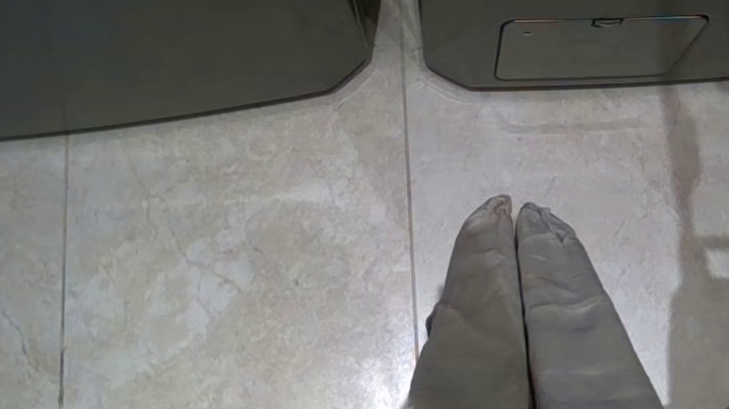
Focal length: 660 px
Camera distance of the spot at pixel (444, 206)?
64.2 centimetres.

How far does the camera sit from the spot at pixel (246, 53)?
57.0 centimetres.

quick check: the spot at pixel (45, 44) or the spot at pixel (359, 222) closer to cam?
The spot at pixel (45, 44).

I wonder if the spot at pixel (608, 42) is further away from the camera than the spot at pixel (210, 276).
No.

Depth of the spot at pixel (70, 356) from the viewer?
65.7 centimetres.

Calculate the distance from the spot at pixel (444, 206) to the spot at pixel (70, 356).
37.8 centimetres.

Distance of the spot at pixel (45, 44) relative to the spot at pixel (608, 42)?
42.7 centimetres.

